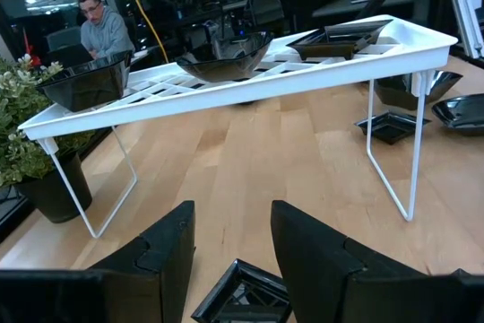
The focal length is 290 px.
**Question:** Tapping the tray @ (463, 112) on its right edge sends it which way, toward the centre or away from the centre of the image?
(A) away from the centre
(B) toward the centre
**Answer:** B

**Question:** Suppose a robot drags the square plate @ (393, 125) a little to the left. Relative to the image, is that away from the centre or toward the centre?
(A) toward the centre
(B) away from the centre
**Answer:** A

